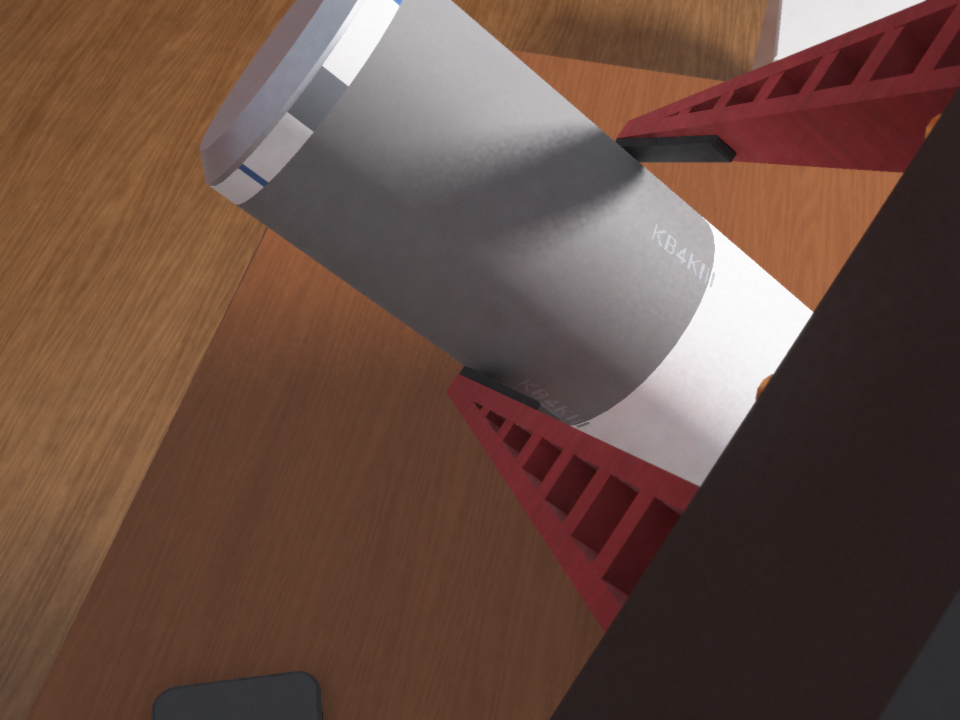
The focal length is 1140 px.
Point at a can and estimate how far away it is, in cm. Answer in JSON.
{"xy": [500, 224], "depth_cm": 19.7}
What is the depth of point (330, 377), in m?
0.622
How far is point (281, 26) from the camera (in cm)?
21.5
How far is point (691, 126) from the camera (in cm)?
20.0
